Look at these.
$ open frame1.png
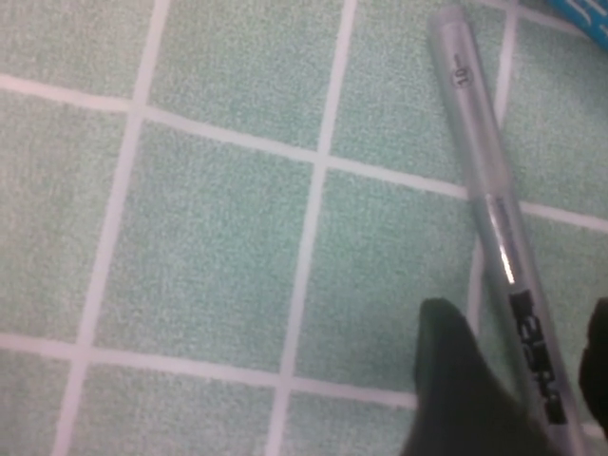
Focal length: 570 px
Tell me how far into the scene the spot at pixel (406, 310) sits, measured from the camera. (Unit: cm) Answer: 12.8
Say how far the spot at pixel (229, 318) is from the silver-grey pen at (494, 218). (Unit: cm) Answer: 6.4
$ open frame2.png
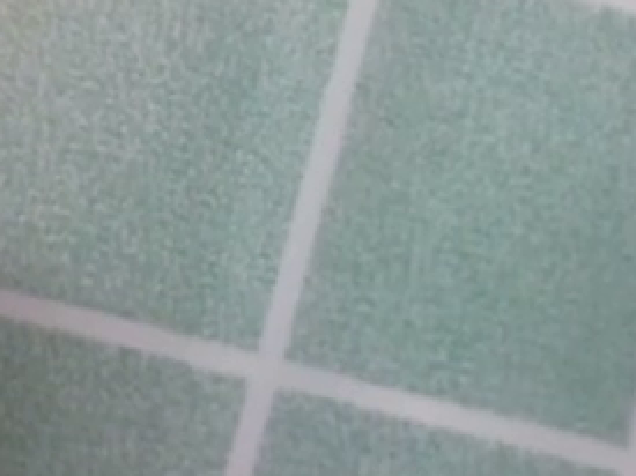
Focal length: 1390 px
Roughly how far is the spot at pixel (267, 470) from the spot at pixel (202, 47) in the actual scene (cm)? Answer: 4.5
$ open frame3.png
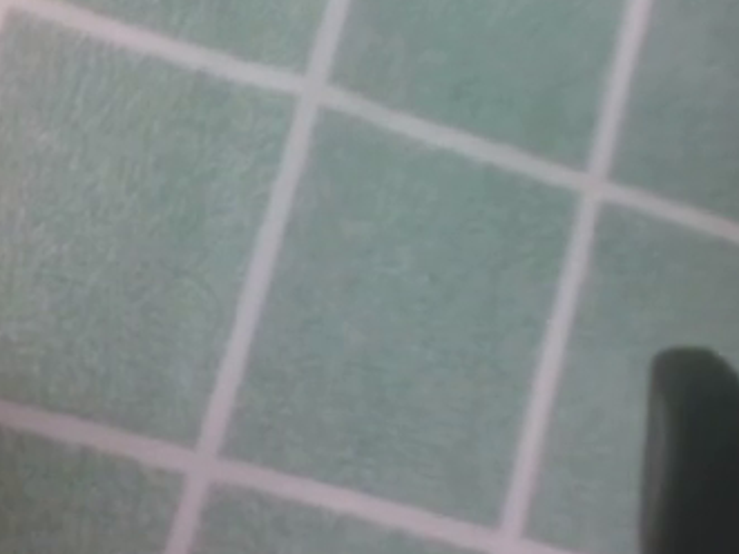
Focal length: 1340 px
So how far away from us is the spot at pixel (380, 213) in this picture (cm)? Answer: 17.4
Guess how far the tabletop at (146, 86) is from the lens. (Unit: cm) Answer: 16.9
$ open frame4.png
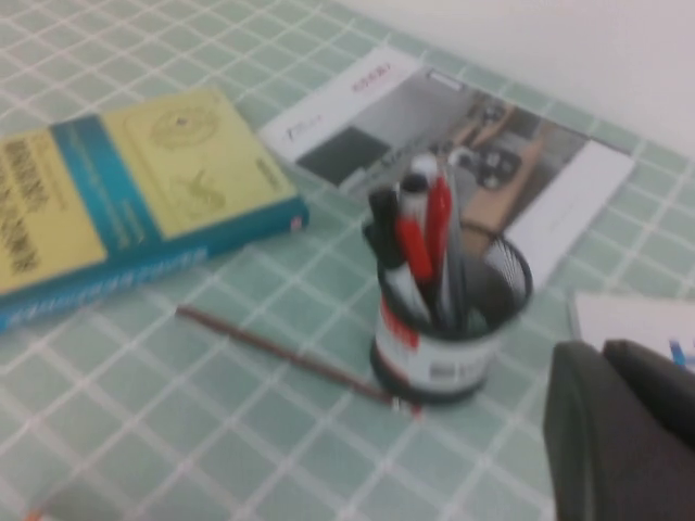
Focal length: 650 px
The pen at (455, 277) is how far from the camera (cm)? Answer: 37.8
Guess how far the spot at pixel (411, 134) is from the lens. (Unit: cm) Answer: 62.8
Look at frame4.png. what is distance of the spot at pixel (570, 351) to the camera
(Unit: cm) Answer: 10.9
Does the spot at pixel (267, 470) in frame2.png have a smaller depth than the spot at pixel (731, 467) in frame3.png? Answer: nope
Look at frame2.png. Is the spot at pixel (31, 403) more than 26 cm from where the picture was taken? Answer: nope
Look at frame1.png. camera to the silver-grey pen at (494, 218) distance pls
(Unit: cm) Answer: 13.1
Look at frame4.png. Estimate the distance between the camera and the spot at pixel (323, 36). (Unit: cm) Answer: 73.2
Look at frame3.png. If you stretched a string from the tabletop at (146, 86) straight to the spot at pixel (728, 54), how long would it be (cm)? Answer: 8.1
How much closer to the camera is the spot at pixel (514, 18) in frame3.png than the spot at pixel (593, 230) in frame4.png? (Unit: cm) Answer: 38.4
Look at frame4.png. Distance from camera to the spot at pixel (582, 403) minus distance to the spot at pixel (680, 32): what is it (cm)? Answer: -47.7
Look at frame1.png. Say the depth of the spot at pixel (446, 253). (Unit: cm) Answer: 13.2
